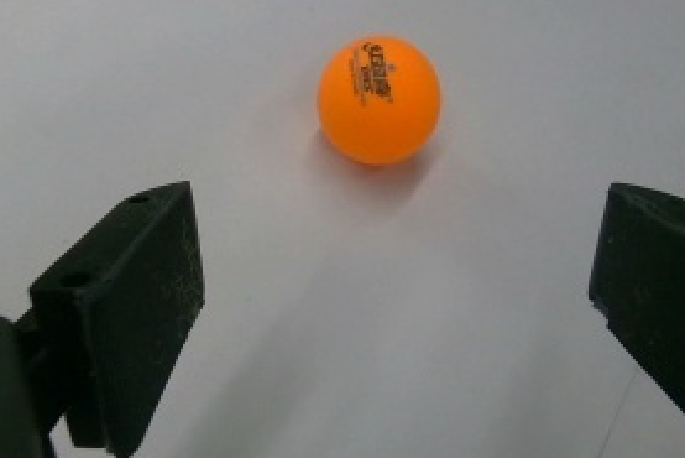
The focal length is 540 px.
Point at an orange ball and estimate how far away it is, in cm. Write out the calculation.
Location: (379, 82)
Edges: (378, 35), (378, 164)
Size in the image = 164 − 35 = 129 px
Actual size ≈ 3.8 cm
Depth = focal length × actual size ÷ size in the image = 540 × 3.8 ÷ 129 = 15.9 cm
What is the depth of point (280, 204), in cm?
17.6
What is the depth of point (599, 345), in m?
0.17
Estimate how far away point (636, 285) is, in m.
0.09
